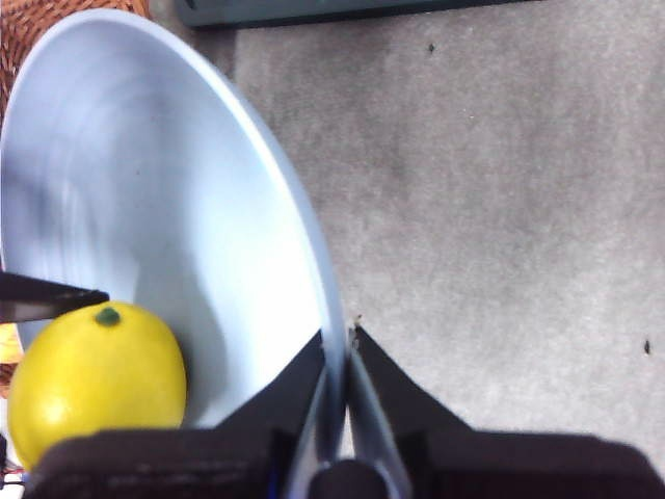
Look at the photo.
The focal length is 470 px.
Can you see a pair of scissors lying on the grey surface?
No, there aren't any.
depth from camera for point [177, 303]
Answer in m. Round it. Reply in plain English.
That's 0.20 meters.
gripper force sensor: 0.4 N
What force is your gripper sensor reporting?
My gripper force sensor is reporting 0.4 N.
Let me check the distance from the plate at [134, 177] to the lemon at [94, 378]. Answer in m. Round it. Reply in plain English.
Somewhere around 0.08 meters.
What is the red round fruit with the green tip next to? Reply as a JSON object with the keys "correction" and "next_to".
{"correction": "the round fruit is yellow, not red", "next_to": "a pale dish"}
What's the camera depth reading for the lemon at [94, 378], in m? Round it. Reply in plain English.
0.17 meters from the camera.
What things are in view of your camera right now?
I can see a pale plate or bowl, a yellow fruit-like object with a green tip, part of a dark green object, some brown woven material, a grey surface and my dark gripper.
